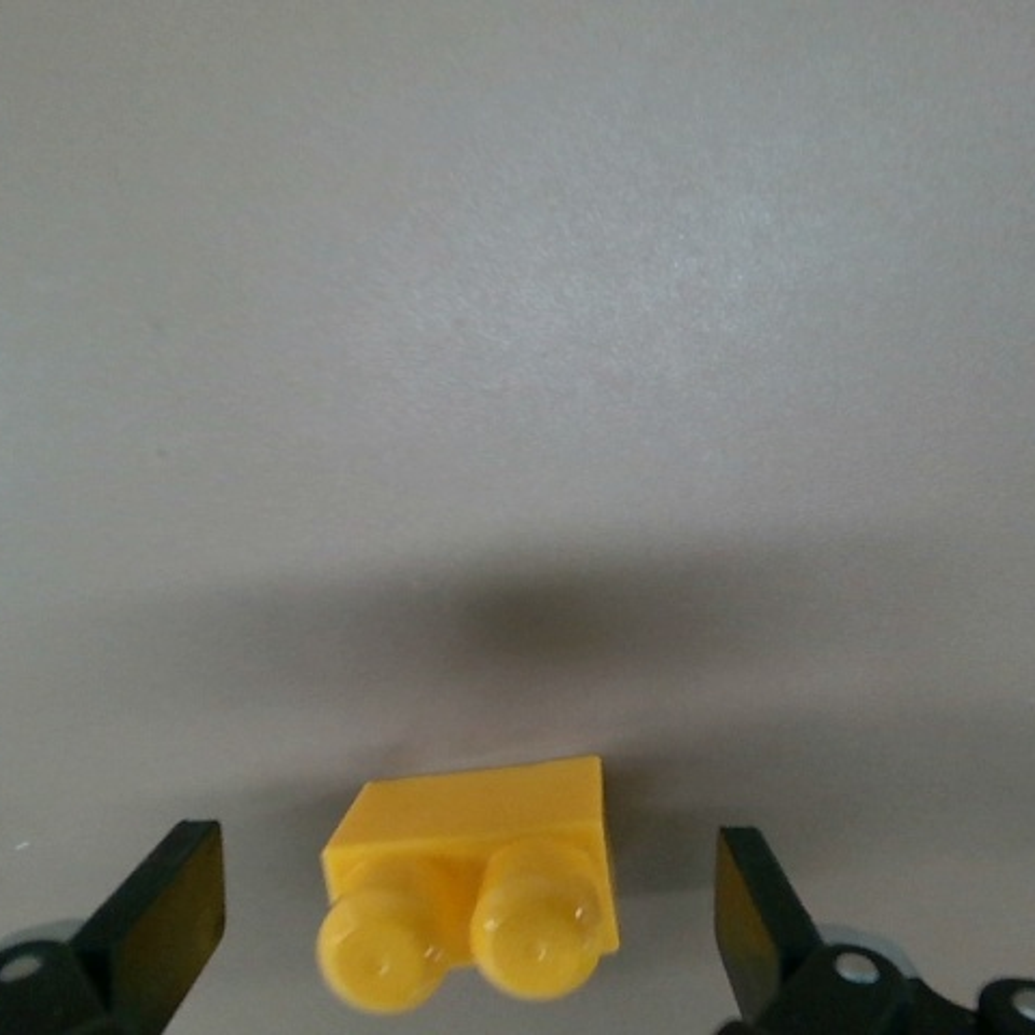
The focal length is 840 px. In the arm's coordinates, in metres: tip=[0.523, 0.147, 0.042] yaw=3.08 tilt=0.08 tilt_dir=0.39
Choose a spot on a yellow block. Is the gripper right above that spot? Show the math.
Yellow block: pixel (479, 867)
Going straight down, the gripper lands at: (501, 743)
Gap right in the picture ≈ -0.001 m
Gap up in the picture ≈ -0.013 m
Picture right, in the arm's axes = (cos(yaw), sin(yaw)) = (cos(3.08), sin(3.08)) = (-0.998, 0.062)
Picture up, in the arm's axes = (-sin(yaw), cos(yaw)) = (-0.062, -0.998)
Move = gap right · picture right + gap up · picture up = -0.001 · (-0.998, 0.062) + (-0.013) · (-0.062, -0.998) = (0.002, 0.013) m
New position = tip + move = (0.523, 0.147) + (0.002, 0.013) = (0.525, 0.160) m
Distance to move = √(0.002² + 0.013²) = 0.013 m
Lined up (within 0.02 m)? 0.013 < 0.02, so yes
